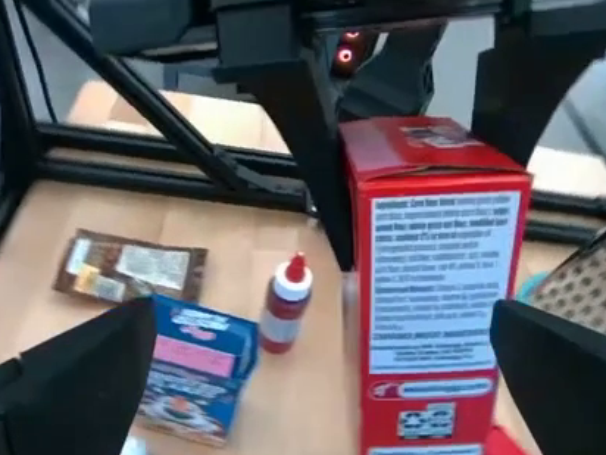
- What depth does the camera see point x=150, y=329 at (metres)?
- 0.104 metres
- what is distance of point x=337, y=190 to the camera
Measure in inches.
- 6.1 inches
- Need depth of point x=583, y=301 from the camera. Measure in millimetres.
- 446 millimetres
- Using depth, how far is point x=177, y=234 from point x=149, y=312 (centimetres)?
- 39.2 centimetres
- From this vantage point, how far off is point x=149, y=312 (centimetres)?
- 10.2 centimetres
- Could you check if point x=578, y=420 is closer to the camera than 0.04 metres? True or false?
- False
